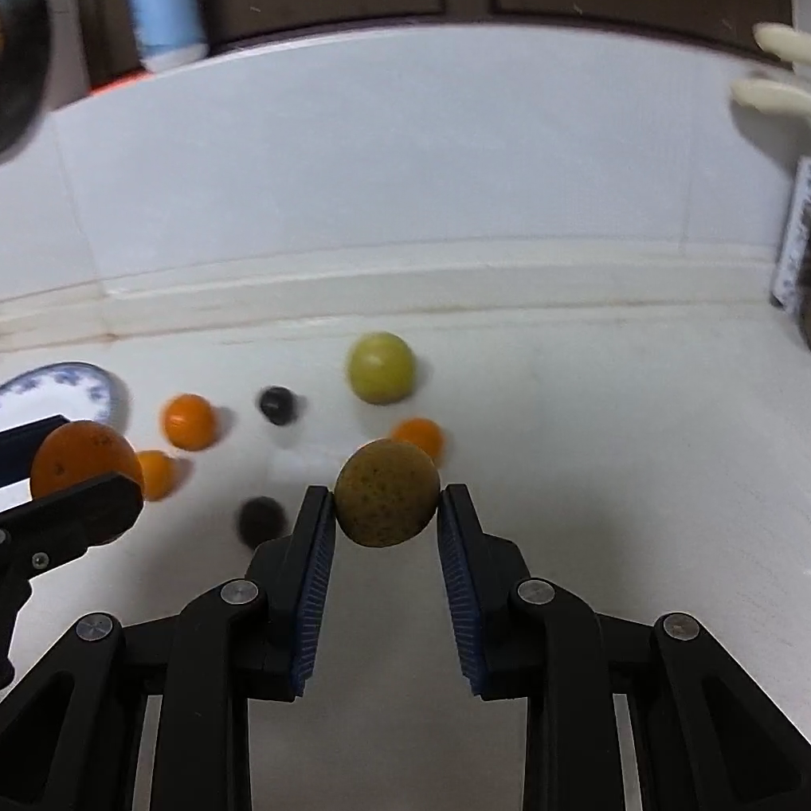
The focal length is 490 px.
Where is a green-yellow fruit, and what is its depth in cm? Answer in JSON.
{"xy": [389, 482], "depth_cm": 11.0}
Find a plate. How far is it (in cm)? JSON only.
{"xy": [61, 389], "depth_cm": 38.6}
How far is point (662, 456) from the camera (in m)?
0.271
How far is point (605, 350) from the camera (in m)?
0.366
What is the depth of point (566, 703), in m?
0.052
